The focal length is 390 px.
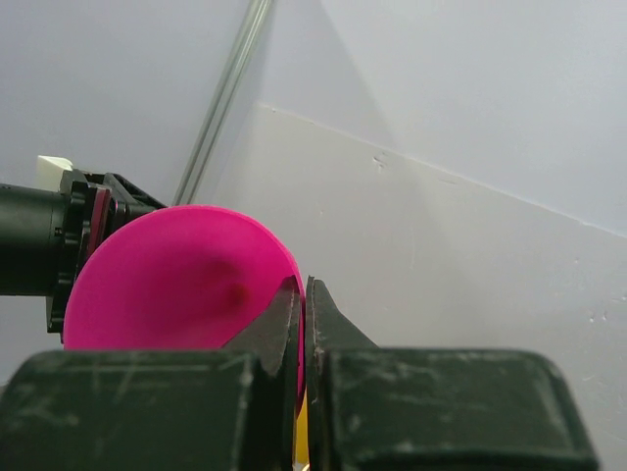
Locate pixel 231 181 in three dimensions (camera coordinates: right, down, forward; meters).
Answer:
(-0.160, -0.123, 0.805)

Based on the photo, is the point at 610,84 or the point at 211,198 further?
the point at 211,198

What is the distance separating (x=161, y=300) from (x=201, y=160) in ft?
2.36

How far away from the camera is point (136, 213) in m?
0.18

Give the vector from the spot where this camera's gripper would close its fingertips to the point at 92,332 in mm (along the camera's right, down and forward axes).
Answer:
(-68, 12, -26)

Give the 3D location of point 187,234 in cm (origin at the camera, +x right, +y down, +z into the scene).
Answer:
(-4.1, -0.2, 13.2)

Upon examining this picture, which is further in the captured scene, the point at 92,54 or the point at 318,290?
the point at 92,54

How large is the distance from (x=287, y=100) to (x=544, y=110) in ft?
1.47

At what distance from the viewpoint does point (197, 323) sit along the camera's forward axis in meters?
0.15

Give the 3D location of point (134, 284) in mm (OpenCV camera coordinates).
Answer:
(-60, 15, 133)

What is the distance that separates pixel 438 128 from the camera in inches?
25.31

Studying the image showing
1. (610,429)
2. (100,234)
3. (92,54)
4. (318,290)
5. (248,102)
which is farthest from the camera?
(248,102)

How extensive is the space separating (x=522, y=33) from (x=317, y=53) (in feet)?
1.16

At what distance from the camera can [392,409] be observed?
31 millimetres

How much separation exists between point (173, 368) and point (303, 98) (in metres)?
0.77

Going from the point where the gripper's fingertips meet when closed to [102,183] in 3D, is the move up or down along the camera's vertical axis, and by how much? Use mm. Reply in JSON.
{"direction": "up", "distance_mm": 55}

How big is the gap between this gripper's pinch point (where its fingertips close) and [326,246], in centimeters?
55.7

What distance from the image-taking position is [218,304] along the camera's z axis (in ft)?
0.50

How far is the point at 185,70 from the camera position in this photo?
0.72m

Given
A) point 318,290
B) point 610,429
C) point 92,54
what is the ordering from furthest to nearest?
point 92,54 > point 610,429 > point 318,290

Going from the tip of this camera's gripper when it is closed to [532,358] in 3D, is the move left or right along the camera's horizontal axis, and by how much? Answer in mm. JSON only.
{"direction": "right", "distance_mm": 22}

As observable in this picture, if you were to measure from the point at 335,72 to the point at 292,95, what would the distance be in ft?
0.31

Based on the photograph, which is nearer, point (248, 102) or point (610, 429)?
point (610, 429)

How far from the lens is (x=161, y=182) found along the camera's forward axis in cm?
77.6

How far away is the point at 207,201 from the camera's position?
2.713 ft

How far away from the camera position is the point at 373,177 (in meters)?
0.68

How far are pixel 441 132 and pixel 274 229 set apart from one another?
0.35 meters
